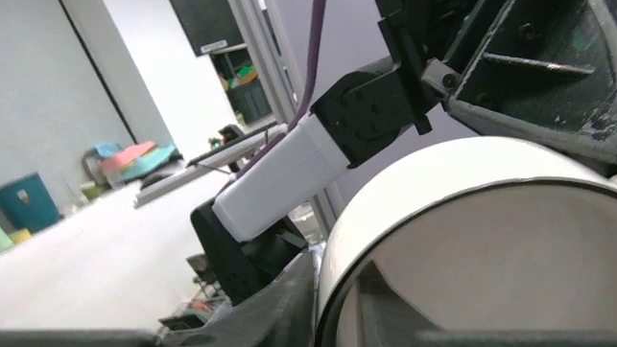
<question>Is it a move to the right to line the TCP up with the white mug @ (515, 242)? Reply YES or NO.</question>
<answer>YES</answer>
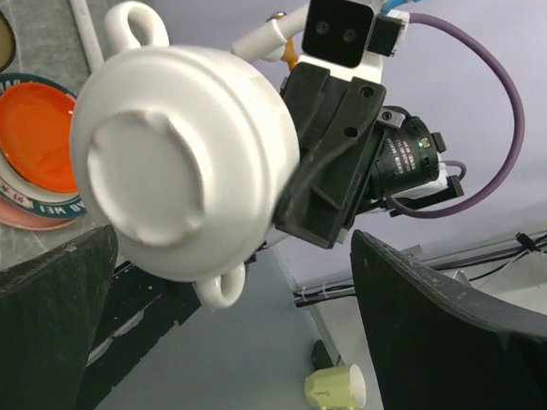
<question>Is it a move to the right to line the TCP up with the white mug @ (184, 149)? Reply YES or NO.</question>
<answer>NO</answer>
